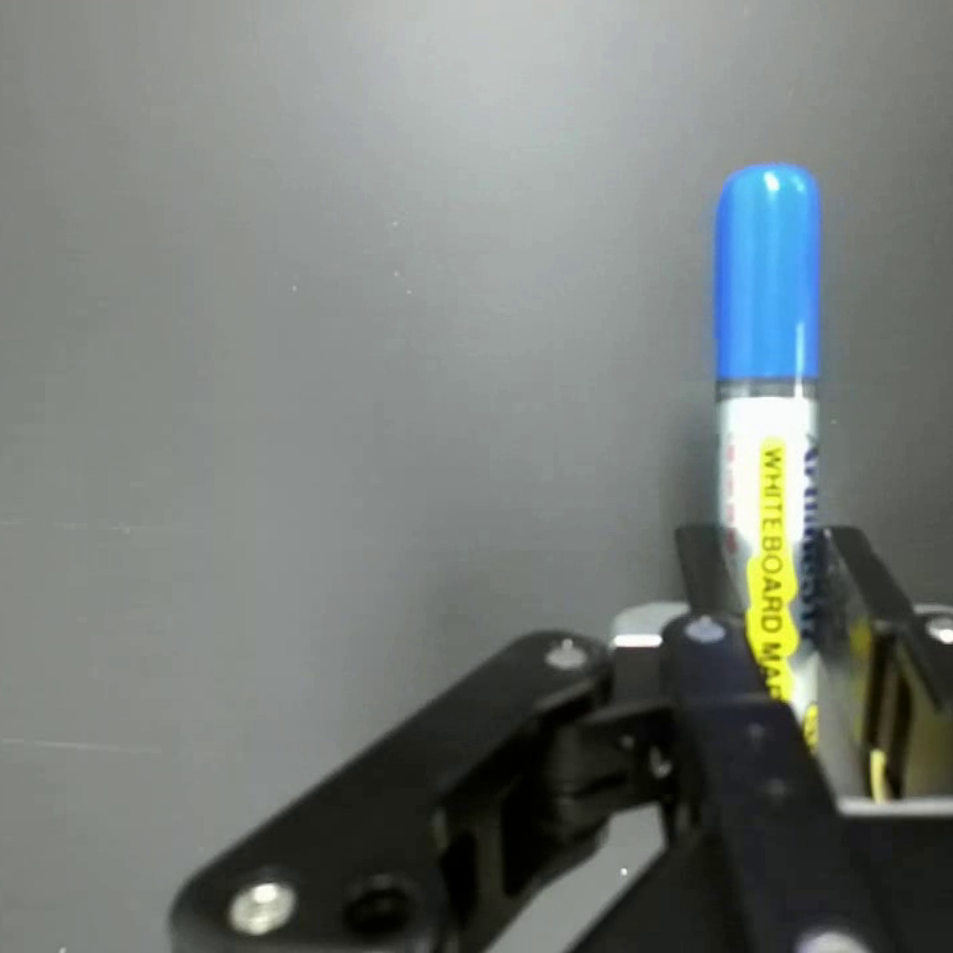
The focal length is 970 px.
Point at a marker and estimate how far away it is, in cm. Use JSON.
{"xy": [769, 203], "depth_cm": 16.8}
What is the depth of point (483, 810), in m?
0.100
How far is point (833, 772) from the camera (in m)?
0.270
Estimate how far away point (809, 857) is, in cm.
7.9
